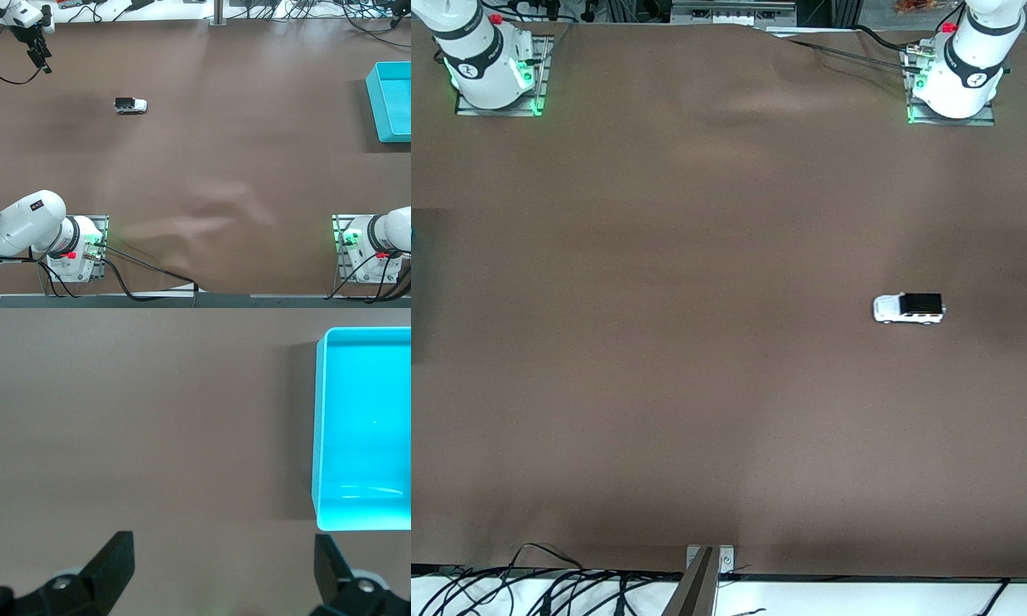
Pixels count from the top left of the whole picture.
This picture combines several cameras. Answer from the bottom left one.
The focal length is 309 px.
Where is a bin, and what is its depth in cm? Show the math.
Pixel: (317, 435)
Endpoints: (397, 530), (404, 327)
Size in pixels = √((404 − 397)² + (530 − 327)²) = 203 px
Actual size ≈ 32.3 cm
Distance = focal length × actual size ÷ size in pixels = 309 × 32.3 ÷ 203 = 49.2 cm
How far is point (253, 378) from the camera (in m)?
0.555
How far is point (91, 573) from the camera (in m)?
0.113
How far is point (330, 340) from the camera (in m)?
0.521
